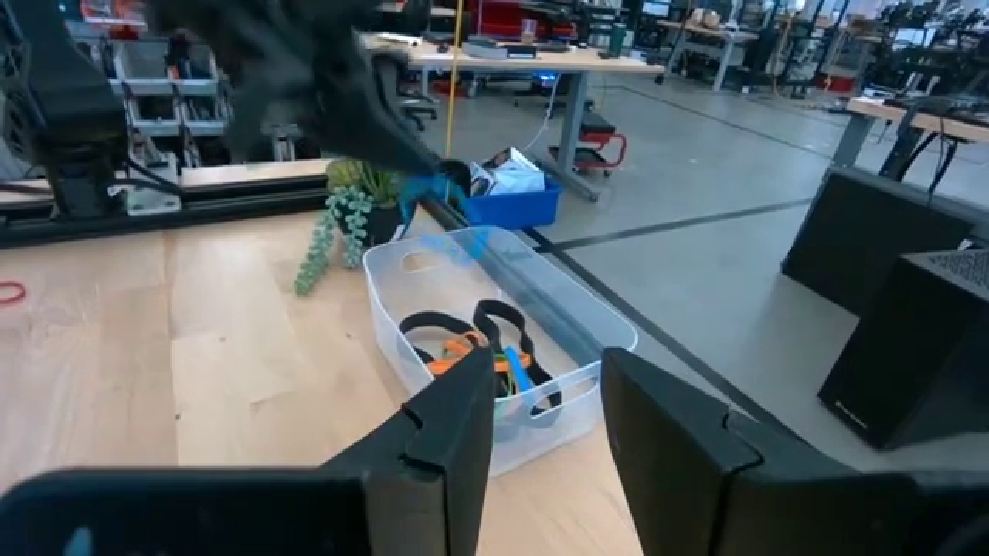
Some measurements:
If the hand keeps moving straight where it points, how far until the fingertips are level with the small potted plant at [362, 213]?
about 41.2 cm

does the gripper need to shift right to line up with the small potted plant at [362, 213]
no

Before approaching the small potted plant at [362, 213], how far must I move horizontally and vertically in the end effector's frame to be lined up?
left: 15.1 cm, down: 6.1 cm

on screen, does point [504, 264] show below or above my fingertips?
above

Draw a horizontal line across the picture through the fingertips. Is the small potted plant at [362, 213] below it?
no

